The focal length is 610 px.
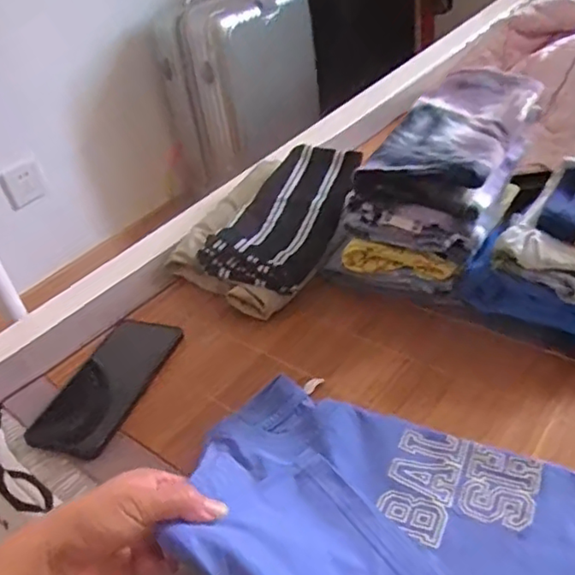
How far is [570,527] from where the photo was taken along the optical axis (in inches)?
16.34

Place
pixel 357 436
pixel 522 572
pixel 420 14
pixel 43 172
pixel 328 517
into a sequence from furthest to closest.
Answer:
1. pixel 420 14
2. pixel 43 172
3. pixel 357 436
4. pixel 328 517
5. pixel 522 572

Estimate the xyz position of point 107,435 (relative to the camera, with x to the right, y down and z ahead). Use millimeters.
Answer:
(-161, 132, 544)

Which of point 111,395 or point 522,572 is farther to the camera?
point 111,395

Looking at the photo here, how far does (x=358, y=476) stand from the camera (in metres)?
0.470

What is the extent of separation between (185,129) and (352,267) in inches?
39.78

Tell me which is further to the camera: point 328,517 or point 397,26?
point 397,26

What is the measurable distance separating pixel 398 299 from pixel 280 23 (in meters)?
1.020

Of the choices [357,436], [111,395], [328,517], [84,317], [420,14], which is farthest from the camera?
[420,14]

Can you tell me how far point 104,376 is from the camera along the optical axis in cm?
59.0

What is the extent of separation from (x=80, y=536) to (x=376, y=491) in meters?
0.213

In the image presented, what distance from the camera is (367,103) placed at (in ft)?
3.370

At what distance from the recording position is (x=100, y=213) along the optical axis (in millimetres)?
1496

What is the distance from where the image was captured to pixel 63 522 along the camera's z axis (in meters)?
0.369

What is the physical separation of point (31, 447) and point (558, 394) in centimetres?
45.9

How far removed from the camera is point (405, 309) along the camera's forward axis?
2.034 feet

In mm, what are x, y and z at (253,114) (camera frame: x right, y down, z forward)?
(-85, -437, 1525)

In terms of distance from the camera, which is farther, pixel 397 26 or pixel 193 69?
pixel 397 26

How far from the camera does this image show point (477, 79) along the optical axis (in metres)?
0.650

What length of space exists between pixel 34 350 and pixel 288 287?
0.891ft

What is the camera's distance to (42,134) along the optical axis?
1389 mm

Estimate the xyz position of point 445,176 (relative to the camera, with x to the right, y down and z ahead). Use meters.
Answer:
(0.136, -0.096, 0.519)

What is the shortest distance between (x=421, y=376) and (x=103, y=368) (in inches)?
12.09
